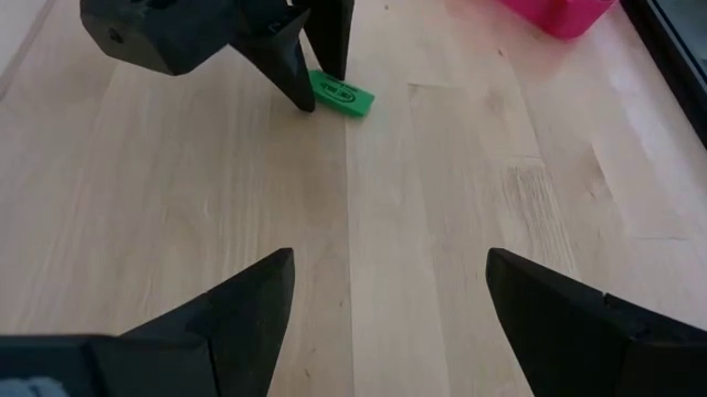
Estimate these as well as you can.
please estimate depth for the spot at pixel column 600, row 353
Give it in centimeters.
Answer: 6.3
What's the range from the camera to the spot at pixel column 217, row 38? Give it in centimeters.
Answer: 13.0
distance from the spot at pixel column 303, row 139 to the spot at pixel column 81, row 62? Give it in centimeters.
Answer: 13.9
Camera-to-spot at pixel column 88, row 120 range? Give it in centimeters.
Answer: 19.4
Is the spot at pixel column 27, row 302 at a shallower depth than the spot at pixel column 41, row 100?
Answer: yes
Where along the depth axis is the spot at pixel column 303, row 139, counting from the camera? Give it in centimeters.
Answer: 21.6
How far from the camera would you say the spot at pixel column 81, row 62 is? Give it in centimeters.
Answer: 21.0
